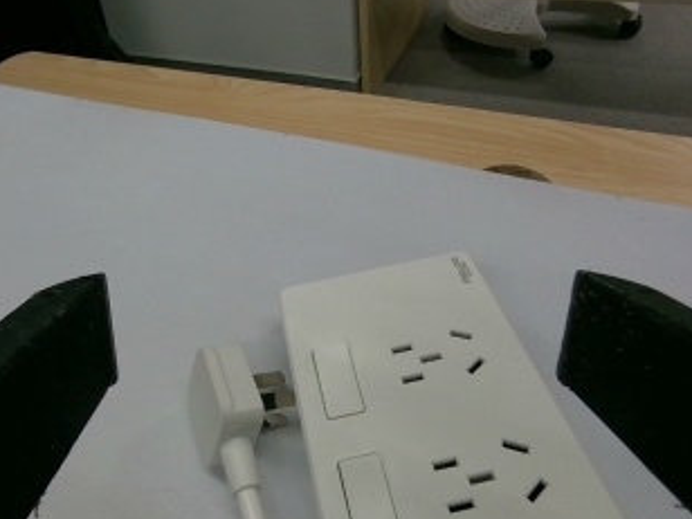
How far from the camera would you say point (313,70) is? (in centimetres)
It's 148.6 cm away.
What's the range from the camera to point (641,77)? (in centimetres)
Looks like 151.5 cm.
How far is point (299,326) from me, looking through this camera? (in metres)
It's about 0.196 m away.
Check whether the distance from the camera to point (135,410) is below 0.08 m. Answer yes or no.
no
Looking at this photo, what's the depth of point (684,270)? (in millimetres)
It's about 239 mm away.
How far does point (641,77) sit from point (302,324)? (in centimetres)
approx 167.6 cm
